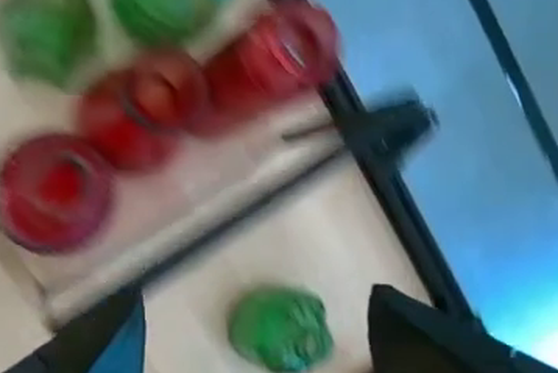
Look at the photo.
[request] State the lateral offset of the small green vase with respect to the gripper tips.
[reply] From here, 0.039 m to the right.
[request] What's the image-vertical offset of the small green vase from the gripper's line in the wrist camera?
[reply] It's 0.142 m down.
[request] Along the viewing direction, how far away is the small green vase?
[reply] That's 0.366 m.
